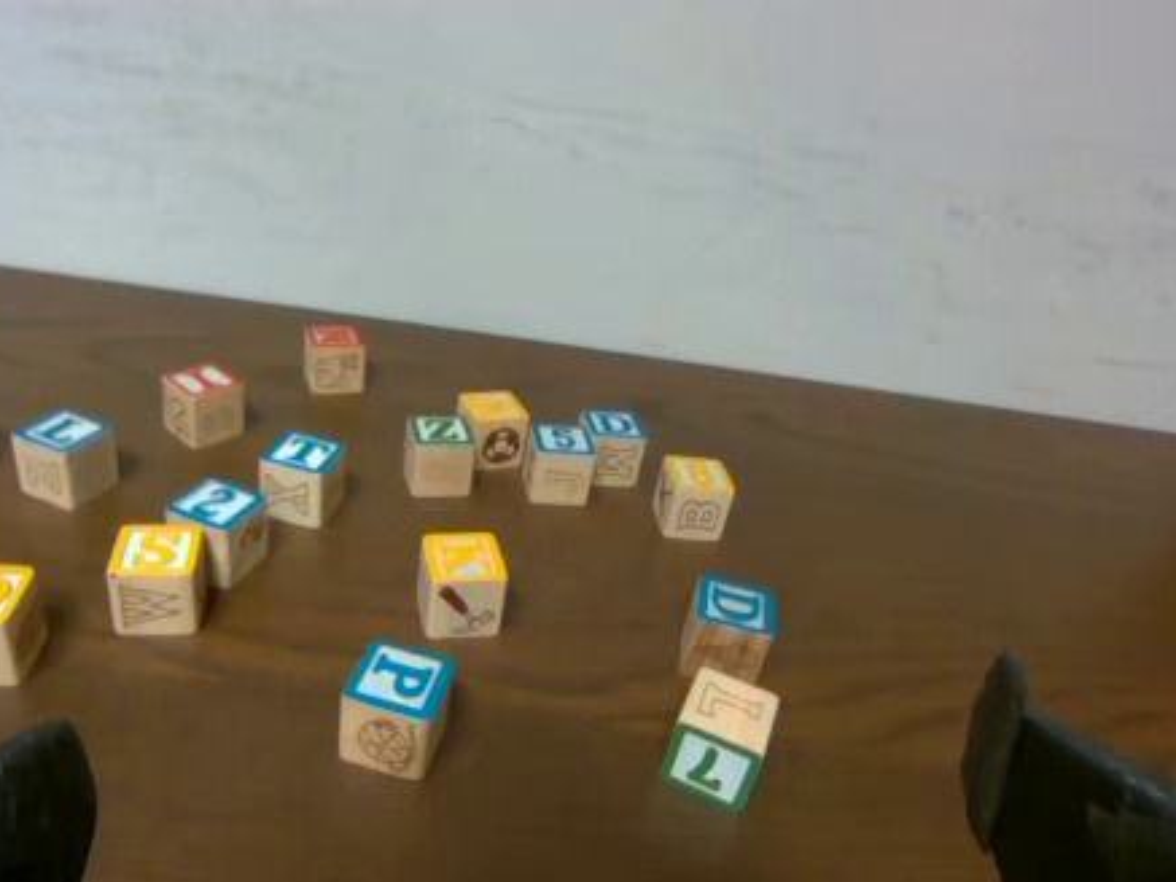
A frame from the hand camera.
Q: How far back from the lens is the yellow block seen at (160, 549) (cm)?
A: approx. 32.2cm
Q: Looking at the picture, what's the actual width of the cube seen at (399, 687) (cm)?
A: approx. 3.4cm
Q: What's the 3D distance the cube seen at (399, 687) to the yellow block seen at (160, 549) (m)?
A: approx. 0.110m
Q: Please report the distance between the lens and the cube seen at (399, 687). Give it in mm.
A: approx. 282mm
